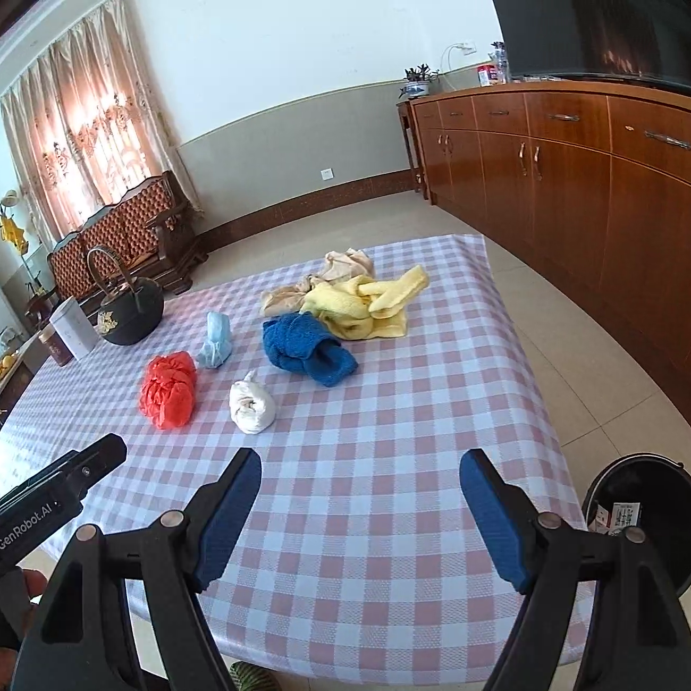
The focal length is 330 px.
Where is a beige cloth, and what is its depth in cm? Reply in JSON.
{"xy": [342, 264], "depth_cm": 37.6}
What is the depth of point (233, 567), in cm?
18.0
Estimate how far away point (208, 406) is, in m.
0.312
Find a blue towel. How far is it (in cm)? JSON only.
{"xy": [297, 344], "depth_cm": 28.4}
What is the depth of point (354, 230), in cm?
192.8
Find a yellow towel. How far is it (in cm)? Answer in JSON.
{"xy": [360, 308], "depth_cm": 30.5}
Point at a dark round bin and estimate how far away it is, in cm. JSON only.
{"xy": [625, 481], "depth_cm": 36.8}
